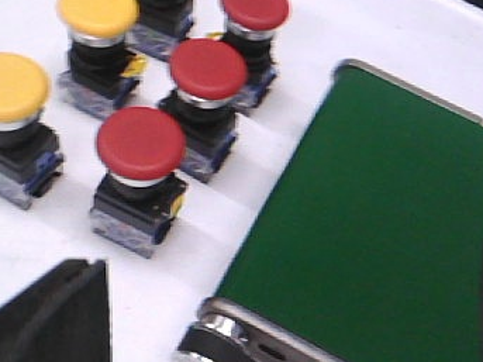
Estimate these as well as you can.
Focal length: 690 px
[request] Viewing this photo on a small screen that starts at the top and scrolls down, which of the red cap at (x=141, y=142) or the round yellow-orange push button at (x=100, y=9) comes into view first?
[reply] The round yellow-orange push button
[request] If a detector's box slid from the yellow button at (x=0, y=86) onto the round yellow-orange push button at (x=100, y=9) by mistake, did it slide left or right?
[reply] Right
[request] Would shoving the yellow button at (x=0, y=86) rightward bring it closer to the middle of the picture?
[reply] Yes
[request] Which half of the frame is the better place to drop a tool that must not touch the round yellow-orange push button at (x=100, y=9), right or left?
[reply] Right
